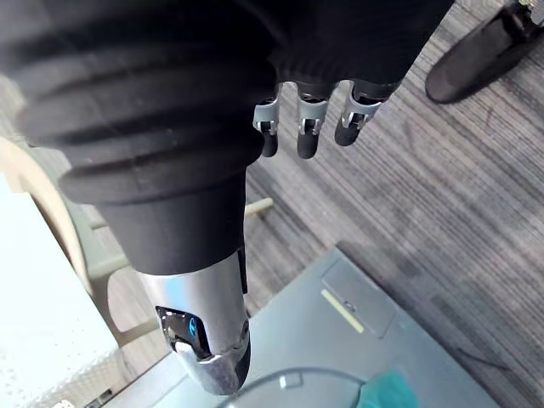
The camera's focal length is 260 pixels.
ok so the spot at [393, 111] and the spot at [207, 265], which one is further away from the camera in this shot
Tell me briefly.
I think the spot at [393, 111].

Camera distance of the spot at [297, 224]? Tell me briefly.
Around 0.630 metres.

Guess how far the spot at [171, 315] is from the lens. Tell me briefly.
I'd estimate 0.070 metres.

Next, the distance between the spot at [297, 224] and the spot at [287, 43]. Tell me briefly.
approx 0.574 metres

